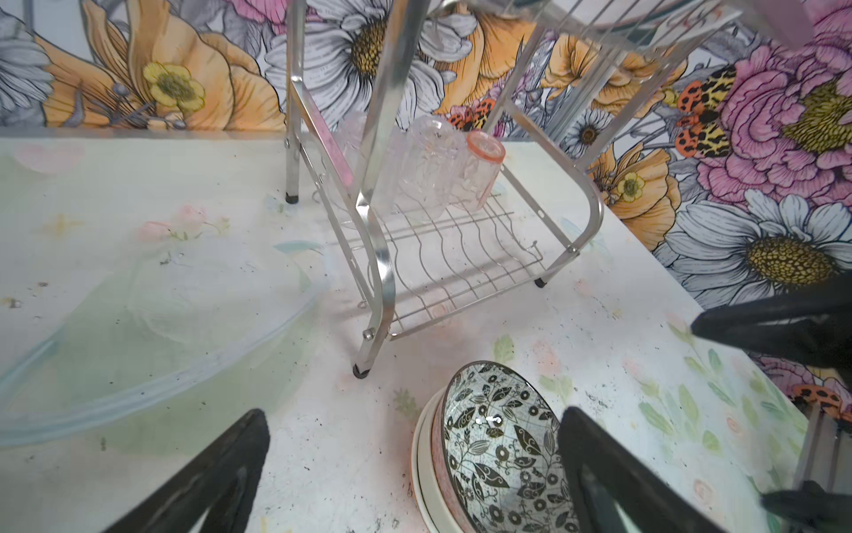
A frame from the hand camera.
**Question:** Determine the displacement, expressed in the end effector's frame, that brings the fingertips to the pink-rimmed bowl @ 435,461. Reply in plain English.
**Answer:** In the gripper's frame, the offset from the fingertips to the pink-rimmed bowl @ 435,461 is 15 mm to the right, 109 mm down and 55 mm forward.

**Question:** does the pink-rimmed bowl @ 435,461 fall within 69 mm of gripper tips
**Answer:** No.

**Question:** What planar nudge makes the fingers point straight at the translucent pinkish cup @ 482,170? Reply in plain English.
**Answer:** To face the translucent pinkish cup @ 482,170 head-on, the hand should translate 91 mm to the right and 8 mm up.

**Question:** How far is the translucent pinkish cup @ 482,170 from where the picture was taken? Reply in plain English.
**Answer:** Looking through the camera, the translucent pinkish cup @ 482,170 is about 386 mm away.

